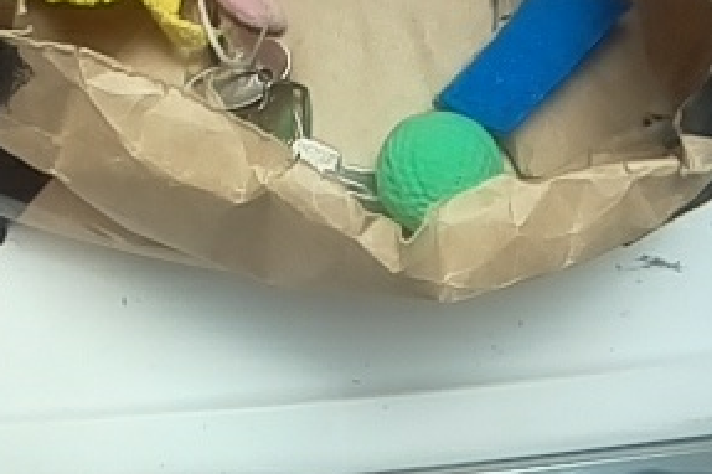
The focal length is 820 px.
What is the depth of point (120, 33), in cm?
28.4
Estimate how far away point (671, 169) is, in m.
0.180
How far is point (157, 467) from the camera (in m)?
0.280
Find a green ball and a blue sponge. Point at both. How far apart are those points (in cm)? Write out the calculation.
Green ball: pixel (440, 167), depth ≈ 25.8 cm
Blue sponge: pixel (532, 48), depth ≈ 27.5 cm
Offset in the image plane ≈ 5.6 cm
Depth offset = 27.5 − 25.8 = 1.7 cm
Straight-line distance = √(offset in the image plane² + depth offset²) = √(5.6² + 1.7²) = 5.9 cm
